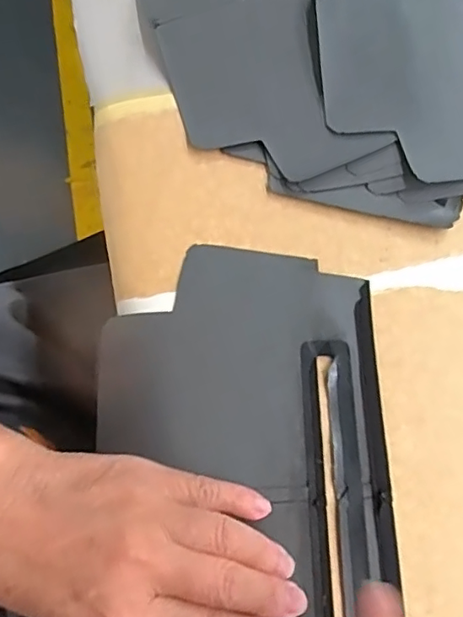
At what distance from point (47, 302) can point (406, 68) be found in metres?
0.331

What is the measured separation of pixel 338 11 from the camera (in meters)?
0.377

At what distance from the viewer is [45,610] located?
0.255 metres

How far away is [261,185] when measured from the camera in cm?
36.8

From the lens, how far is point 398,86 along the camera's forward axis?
36.7 cm

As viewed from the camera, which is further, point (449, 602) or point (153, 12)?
point (153, 12)

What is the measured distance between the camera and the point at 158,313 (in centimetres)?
34.3

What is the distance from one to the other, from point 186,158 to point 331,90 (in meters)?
0.111

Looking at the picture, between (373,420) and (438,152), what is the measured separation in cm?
18.0

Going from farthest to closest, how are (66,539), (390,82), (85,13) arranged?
(85,13), (390,82), (66,539)

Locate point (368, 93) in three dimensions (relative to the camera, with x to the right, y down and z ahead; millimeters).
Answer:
(94, -148, 368)

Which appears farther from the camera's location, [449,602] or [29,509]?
[449,602]

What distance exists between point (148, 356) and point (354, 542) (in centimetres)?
15.1

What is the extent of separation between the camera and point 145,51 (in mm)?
396

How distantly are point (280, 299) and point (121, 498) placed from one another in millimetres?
142

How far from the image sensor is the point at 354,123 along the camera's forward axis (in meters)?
0.366

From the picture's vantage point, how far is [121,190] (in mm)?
368

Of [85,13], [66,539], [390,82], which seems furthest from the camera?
[85,13]

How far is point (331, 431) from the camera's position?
0.320 meters

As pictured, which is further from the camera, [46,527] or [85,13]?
[85,13]

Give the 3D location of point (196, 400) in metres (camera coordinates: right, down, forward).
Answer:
(-0.020, 0.053, 0.334)

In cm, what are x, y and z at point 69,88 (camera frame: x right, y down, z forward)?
(-37.7, -51.1, 127.2)

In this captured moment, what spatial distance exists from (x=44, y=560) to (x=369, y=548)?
6.30 inches
